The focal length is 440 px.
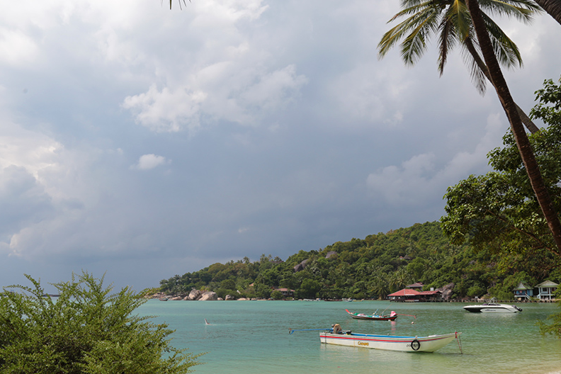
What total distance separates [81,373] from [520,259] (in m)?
15.4

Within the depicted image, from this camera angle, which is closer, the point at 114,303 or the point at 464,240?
the point at 114,303

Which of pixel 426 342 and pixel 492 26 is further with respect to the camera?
pixel 426 342

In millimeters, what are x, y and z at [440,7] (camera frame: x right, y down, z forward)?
(5339, -5987, 15575)

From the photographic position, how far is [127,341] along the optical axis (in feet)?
25.4

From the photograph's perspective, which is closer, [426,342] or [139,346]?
[139,346]

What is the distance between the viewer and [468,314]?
6400 cm

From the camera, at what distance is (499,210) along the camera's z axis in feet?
40.8

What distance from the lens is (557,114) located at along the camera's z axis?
11.7 metres

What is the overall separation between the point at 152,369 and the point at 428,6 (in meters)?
14.4

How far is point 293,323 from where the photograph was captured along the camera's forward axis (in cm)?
5229

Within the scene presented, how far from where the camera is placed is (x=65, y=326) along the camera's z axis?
8044 millimetres

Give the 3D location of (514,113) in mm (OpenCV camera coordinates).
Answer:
(4472, -1387, 8896)

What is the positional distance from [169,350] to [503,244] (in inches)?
405

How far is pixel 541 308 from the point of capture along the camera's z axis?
70211 millimetres

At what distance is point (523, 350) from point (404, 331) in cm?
1693

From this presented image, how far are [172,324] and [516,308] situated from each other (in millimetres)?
47194

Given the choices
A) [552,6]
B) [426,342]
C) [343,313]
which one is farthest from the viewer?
[343,313]

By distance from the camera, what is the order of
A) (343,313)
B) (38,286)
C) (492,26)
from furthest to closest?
(343,313) → (492,26) → (38,286)

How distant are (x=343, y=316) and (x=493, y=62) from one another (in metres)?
58.7

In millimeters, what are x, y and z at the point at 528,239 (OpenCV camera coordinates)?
(7095, 1526, 13171)

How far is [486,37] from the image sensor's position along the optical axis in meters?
8.36

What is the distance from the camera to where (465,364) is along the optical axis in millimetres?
20056
